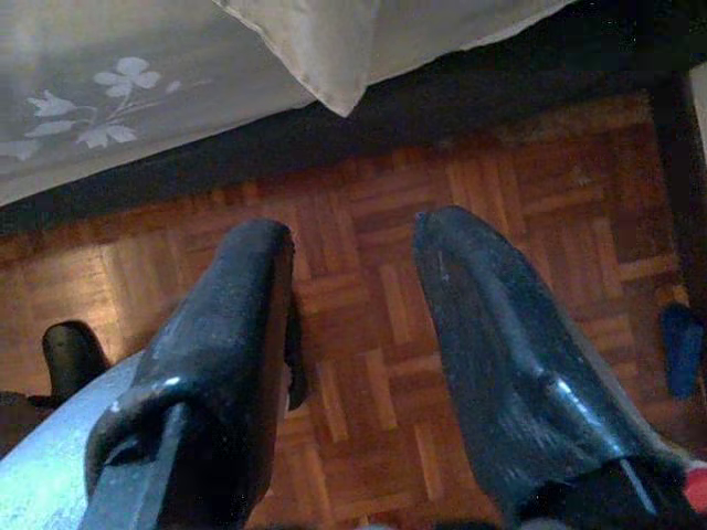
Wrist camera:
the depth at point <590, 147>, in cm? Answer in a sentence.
The z-distance from the camera to point <590, 147> is 67.0 cm.
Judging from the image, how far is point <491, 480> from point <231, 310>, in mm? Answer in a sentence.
The estimated distance from point <231, 310> to point <491, 480> is 47 mm.
